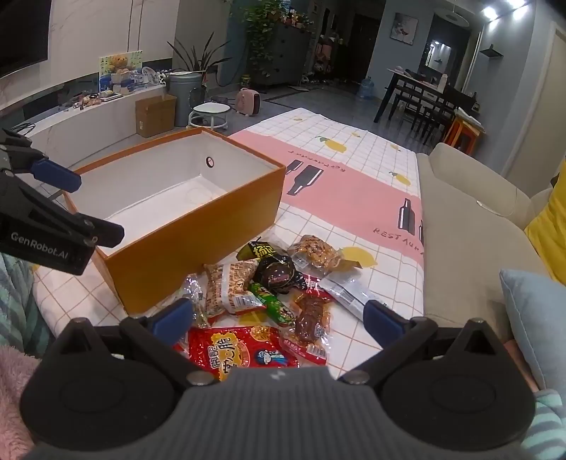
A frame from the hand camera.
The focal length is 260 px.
Prompt: depth from camera for pixel (460,397)
Response: 4.1 centimeters

Prompt: How far away does pixel (288,137) sit from the point where this was shot?
Response: 80.8 centimeters

Prompt: Give the depth of pixel (121,304) relative to the camera.
Response: 27.0 centimeters

Prompt: depth of pixel (269,107)
Response: 247.3 centimeters

Prompt: Which is closer to the camera if you compare pixel (178,60) and pixel (81,328)?
Response: pixel (81,328)

